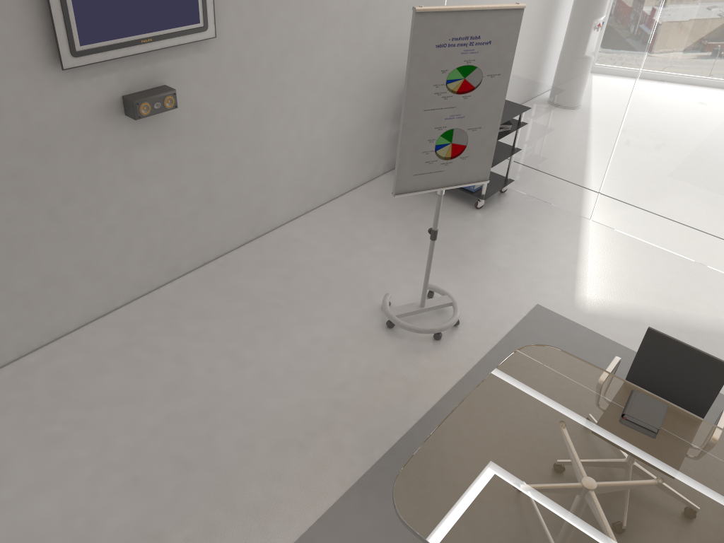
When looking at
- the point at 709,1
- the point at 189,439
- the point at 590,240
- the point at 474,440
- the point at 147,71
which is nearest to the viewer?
the point at 474,440

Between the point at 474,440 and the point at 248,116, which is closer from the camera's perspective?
the point at 474,440

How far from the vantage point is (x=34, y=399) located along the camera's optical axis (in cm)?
360

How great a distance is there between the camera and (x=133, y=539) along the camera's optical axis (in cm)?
295

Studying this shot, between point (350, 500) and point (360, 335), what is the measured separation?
1.28 m

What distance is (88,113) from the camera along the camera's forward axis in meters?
3.53

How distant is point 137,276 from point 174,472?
1561 mm

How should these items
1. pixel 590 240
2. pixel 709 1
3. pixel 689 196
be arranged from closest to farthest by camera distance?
1. pixel 709 1
2. pixel 689 196
3. pixel 590 240

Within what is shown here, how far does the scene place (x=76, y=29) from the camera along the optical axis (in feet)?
10.6

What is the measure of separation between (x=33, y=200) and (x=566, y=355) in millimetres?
2986

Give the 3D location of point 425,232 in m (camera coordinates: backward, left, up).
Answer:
(-5.37, -0.54, 0.33)

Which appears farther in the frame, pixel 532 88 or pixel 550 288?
pixel 532 88

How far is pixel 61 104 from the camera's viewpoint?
133 inches

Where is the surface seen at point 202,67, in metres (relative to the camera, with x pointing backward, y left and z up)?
(-4.00, 1.02, 1.30)

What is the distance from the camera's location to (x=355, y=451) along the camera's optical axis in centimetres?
346

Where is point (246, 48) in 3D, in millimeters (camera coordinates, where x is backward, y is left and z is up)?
(-4210, 776, 1498)

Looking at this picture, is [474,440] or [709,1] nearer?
[474,440]

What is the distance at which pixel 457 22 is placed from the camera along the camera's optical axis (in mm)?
3228

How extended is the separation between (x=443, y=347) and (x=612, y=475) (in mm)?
1739

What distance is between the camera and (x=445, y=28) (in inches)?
127

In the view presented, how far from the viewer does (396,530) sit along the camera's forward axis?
3.08 metres

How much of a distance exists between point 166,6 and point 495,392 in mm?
2776

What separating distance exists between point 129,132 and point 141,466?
6.36 ft
